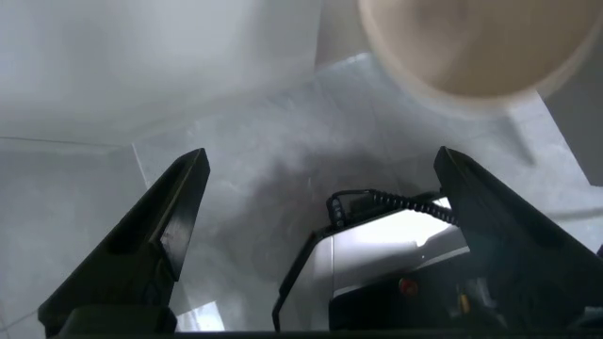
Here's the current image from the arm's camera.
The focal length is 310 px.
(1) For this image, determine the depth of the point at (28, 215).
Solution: 42.9 cm.
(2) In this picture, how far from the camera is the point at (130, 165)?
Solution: 66.1 cm.
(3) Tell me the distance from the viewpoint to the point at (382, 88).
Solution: 68.7 cm.
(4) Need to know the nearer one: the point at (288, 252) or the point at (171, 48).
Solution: The point at (171, 48).
